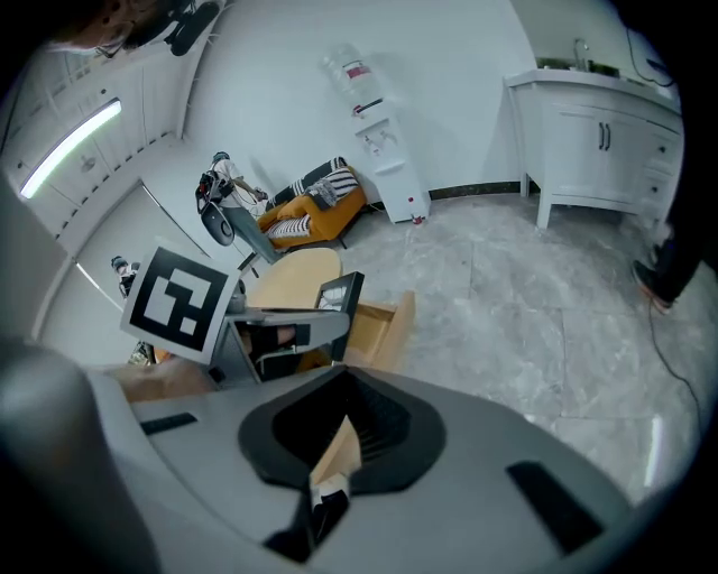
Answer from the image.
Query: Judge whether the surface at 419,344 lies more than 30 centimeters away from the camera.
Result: Yes.
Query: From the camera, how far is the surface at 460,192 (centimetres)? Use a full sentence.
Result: By my estimate, the surface at 460,192 is 110.7 centimeters from the camera.
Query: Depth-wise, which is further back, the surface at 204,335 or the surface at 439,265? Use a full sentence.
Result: Ranking the surface at 204,335 and the surface at 439,265 by depth, the farther comes out as the surface at 439,265.
